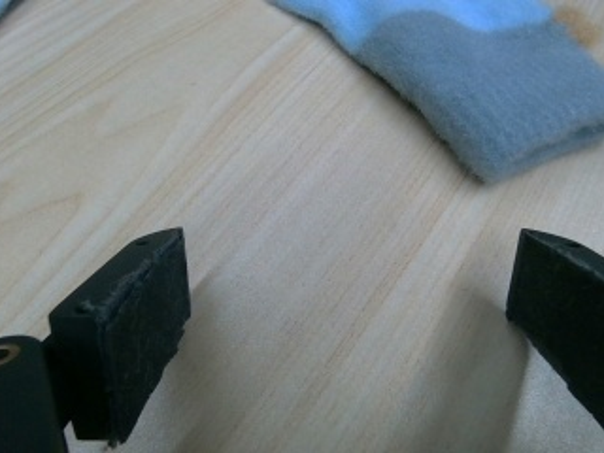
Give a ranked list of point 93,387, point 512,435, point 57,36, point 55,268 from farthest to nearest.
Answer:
point 57,36 > point 55,268 > point 512,435 > point 93,387

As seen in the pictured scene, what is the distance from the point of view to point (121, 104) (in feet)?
0.448

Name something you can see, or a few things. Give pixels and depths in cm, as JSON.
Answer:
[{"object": "blue glove", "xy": [480, 76], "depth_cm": 11.9}]

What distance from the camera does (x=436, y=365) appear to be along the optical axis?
96 mm

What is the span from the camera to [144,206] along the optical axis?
0.386 feet

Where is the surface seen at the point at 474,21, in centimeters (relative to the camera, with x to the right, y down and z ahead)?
(5.9, -7.0, 13.7)

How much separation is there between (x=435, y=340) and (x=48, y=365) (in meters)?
0.080

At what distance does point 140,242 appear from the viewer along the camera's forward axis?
0.271 ft

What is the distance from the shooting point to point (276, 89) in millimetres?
138

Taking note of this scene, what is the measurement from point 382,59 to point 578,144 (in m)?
0.066

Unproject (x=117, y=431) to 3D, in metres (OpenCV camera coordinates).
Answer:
(-0.028, 0.031, 0.063)

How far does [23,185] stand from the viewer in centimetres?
12.2

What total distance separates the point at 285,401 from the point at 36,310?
0.219 ft

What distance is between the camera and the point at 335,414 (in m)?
0.091

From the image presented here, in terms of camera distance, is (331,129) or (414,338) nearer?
(414,338)

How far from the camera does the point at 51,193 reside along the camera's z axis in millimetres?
120

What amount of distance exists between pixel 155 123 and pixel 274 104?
0.039 metres

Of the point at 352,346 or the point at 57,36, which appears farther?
the point at 57,36
